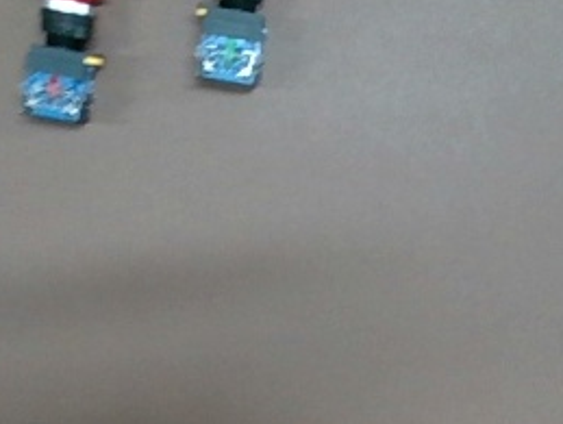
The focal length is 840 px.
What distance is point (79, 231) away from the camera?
520 mm

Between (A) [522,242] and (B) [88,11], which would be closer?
(B) [88,11]

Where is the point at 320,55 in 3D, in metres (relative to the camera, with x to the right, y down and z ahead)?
(0.023, -0.091, 0.514)

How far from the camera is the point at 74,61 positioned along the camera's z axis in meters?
0.49

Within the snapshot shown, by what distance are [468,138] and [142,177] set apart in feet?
0.65

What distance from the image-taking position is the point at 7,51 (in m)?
0.51

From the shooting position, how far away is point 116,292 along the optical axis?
52.2 centimetres

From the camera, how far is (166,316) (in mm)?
523

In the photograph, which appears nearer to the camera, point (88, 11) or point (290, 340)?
point (88, 11)

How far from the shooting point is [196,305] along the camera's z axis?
0.52 metres

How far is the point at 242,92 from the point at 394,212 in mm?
116

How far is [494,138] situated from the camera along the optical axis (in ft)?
1.69

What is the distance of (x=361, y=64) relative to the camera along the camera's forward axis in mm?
514

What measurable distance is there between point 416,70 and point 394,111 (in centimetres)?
2.7

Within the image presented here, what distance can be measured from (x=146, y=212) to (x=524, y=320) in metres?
0.24

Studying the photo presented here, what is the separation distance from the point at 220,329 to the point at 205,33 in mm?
176

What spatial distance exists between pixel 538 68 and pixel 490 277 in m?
0.13

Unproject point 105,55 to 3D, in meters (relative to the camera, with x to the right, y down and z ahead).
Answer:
(-0.104, -0.091, 0.515)

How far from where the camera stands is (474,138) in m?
0.52

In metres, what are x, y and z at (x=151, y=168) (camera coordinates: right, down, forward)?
(-0.079, -0.025, 0.518)
